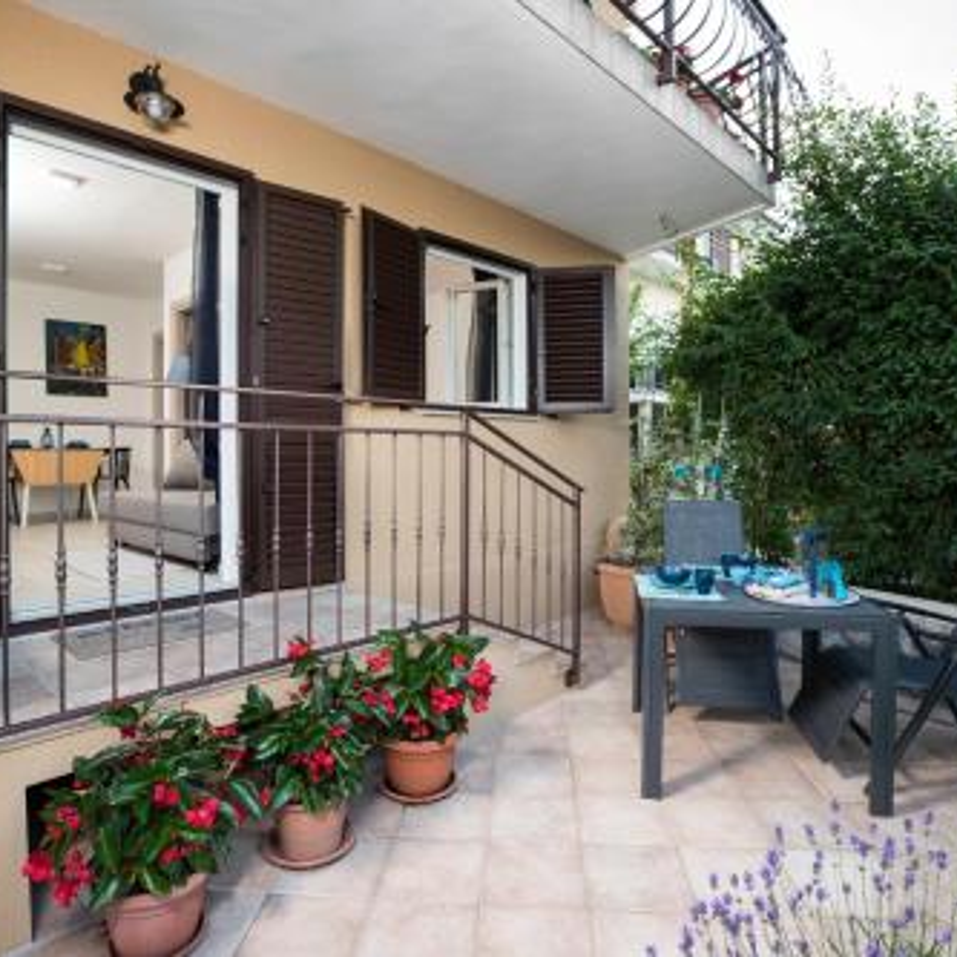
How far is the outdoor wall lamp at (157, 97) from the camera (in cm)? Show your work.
Edges: (134, 71), (168, 129)
Physical size ~ 30.3 cm
Size in the image = sqrt((168 - 134)**2 + (129 - 71)**2) = 67 px
Focal length ~ 660 px
Distance from the camera = focal length * physical size / size in the image = 660 * 30.3 / 67 = 298.5 cm
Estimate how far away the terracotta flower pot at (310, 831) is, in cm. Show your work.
Edges: (274, 832), (347, 832)
Physical size ~ 23.6 cm
Size in the image = 347 - 274 = 73 px
Distance from the camera = focal length * physical size / size in the image = 660 * 23.6 / 73 = 213.4 cm
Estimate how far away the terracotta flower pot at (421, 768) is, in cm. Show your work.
Edges: (383, 768), (455, 768)
Physical size ~ 27.5 cm
Size in the image = 455 - 383 = 72 px
Distance from the camera = focal length * physical size / size in the image = 660 * 27.5 / 72 = 252.1 cm
